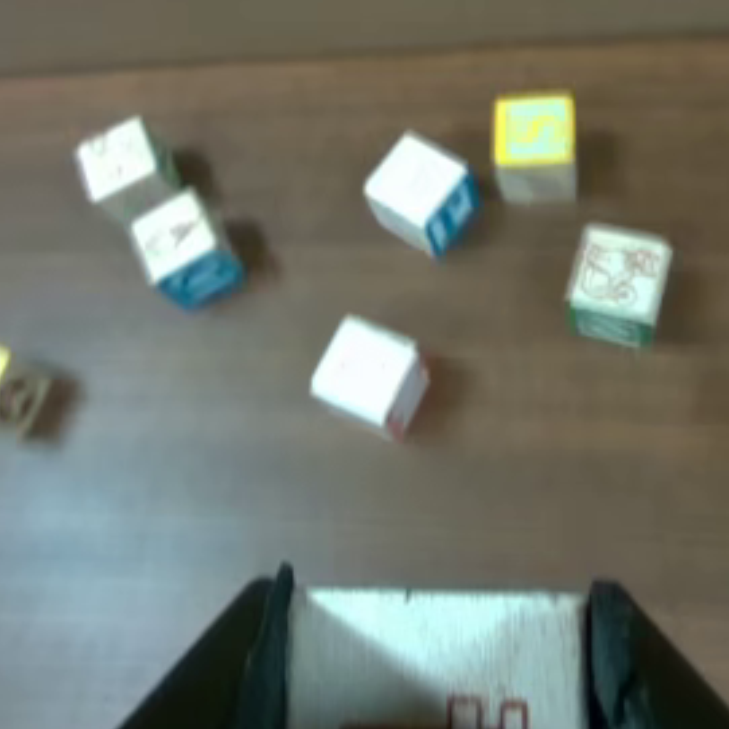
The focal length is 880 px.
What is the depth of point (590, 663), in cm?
8.6
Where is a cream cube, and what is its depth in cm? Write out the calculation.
Pixel: (372, 375)
Endpoints: (325, 355), (421, 397)
Apparent size = sqrt((421 - 325)^2 + (397 - 355)^2) = 105 px
True size: about 3.8 cm
Depth = focal length * true size / apparent size = 880 * 3.8 / 105 = 31.8 cm
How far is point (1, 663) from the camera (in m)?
0.32
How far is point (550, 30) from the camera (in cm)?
38.3
